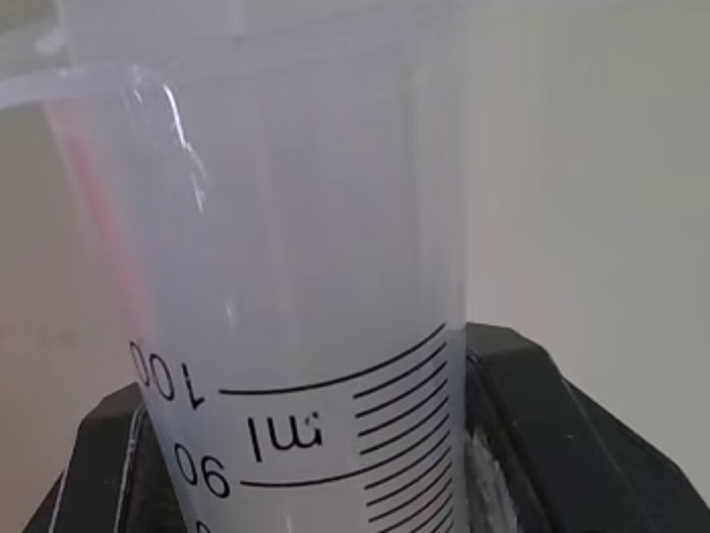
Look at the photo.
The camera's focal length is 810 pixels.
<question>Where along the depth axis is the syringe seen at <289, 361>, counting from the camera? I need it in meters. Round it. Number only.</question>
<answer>0.06</answer>
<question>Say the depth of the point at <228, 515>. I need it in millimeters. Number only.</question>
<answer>72</answer>
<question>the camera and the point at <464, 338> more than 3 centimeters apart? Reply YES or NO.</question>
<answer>YES</answer>
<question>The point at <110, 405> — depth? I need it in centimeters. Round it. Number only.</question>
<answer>8</answer>
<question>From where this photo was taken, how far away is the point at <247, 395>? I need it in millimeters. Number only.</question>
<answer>66</answer>
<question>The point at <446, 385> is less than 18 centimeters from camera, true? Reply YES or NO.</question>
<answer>YES</answer>
